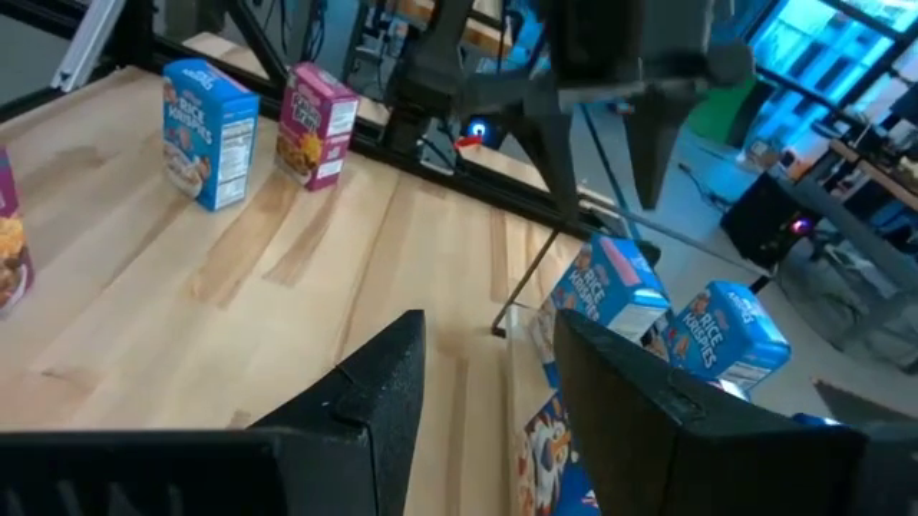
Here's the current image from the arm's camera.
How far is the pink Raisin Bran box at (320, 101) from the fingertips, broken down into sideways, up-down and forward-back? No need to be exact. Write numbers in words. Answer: fifteen centimetres to the left, four centimetres up, forty-two centimetres forward
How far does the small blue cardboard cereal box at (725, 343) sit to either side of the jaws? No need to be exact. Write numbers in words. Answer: twenty centimetres to the right
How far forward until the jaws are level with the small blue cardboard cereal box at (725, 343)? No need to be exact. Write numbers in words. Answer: twenty-three centimetres
